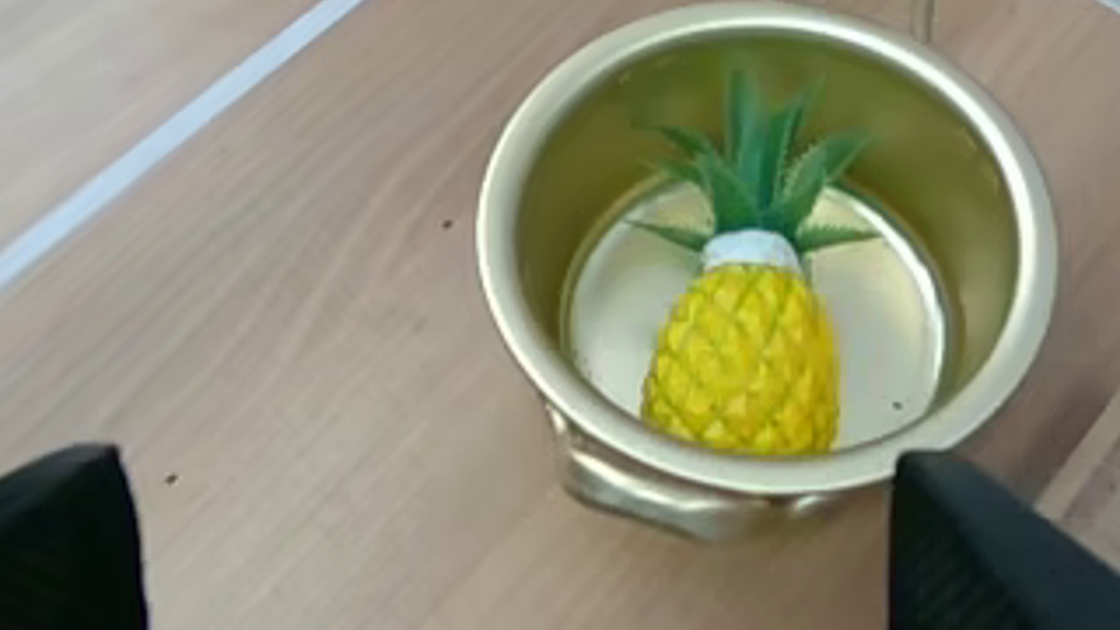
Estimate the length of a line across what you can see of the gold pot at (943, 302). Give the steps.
Real size ≈ 16.2 cm
Edges: (527, 369), (1002, 115)
Apparent size = sqrt((1002 - 527)^2 + (369 - 115)^2) = 539 px
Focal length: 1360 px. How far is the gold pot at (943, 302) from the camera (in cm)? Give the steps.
Distance = focal length * real size / apparent size = 1360 * 16.2 / 539 = 40.9 cm
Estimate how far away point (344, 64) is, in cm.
51.6
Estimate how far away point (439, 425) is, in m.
0.43
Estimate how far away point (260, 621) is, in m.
0.39
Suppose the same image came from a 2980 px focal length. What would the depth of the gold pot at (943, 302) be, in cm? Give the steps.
Distance = focal length * real size / apparent size = 2980 * 16.2 / 539 = 89.6 cm
